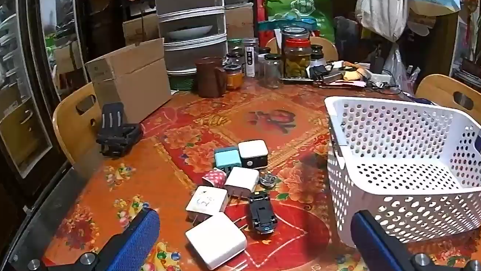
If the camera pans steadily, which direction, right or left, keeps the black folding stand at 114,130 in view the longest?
Left.
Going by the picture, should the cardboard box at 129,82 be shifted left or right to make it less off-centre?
Right.
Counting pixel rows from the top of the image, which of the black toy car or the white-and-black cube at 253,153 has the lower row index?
The white-and-black cube.
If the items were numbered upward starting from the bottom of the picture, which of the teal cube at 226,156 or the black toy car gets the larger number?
The teal cube.
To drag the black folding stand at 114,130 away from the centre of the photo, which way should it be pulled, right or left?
Left.
